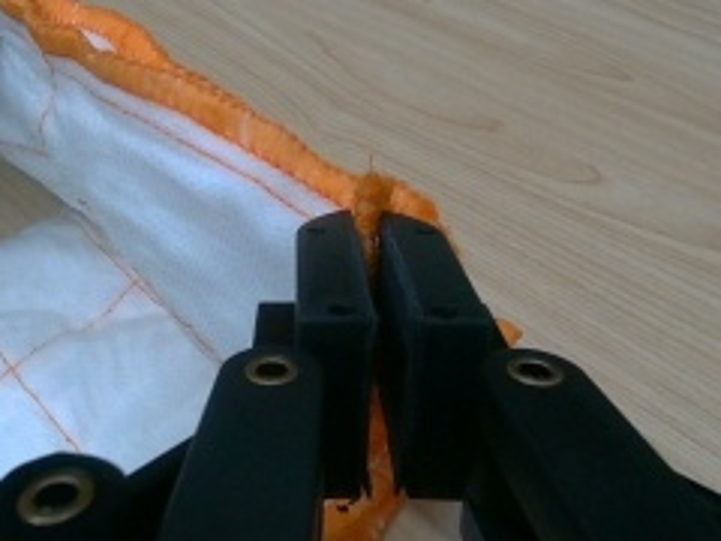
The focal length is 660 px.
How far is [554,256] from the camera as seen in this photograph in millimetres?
213

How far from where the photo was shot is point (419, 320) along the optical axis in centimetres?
7.6

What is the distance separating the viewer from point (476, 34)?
0.29 meters

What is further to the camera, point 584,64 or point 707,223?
point 584,64

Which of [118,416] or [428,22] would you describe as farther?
[428,22]

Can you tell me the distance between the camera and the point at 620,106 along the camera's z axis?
0.26 m

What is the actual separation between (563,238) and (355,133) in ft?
0.27

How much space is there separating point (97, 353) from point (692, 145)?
0.22 m

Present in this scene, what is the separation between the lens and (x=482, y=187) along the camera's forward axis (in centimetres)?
23.1

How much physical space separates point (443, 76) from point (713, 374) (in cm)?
14.9

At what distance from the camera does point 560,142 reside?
248mm

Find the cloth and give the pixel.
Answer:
(115, 196)

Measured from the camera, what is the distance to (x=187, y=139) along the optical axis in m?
0.10

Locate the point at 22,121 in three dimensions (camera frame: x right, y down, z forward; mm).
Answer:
(-83, -37, 152)

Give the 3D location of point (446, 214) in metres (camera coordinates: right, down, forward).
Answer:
(0.028, -0.019, 0.222)

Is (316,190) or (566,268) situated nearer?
(316,190)

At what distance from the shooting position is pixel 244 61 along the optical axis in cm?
27.2

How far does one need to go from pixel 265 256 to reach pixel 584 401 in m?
0.05
